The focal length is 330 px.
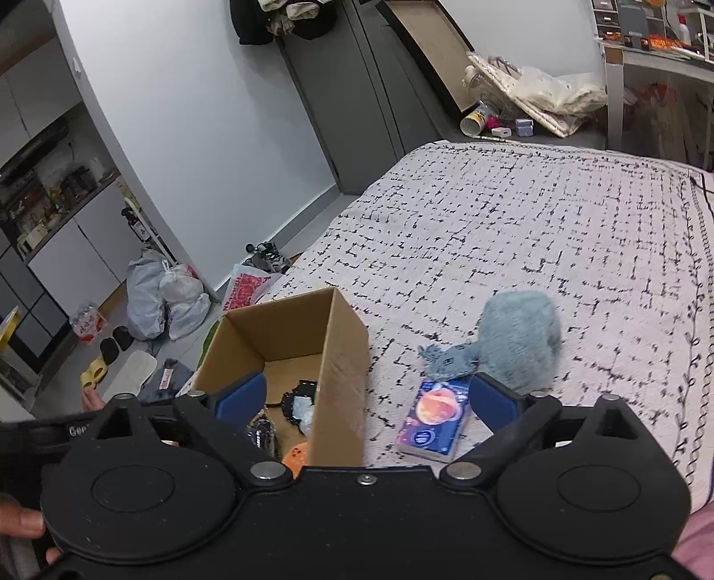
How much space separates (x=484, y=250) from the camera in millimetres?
426

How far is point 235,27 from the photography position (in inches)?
39.60

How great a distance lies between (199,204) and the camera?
1.25 metres

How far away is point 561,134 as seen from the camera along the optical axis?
0.65 meters

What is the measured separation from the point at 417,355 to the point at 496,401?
260 mm

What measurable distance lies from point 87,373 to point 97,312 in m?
0.60

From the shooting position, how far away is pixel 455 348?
318 mm

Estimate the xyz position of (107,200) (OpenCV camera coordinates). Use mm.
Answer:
(-1813, -650, 1743)

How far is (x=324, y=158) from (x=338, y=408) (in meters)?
1.69

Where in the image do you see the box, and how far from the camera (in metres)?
[290,330], 0.377 metres

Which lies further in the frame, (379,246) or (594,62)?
(594,62)

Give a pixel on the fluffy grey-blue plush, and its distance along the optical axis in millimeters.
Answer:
[520,337], 233 millimeters

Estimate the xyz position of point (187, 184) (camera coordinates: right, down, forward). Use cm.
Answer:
(-74.2, -45.5, 118.3)

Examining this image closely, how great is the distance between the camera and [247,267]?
1.31 m

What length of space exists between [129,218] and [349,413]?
159.5cm

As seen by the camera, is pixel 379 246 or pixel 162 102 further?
pixel 162 102

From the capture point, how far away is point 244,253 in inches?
58.37

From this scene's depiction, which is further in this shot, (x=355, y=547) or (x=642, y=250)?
(x=642, y=250)

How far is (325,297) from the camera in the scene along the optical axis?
33.9cm

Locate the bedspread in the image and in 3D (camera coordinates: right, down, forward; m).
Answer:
[536, 223], at (0.243, -0.100, 0.426)
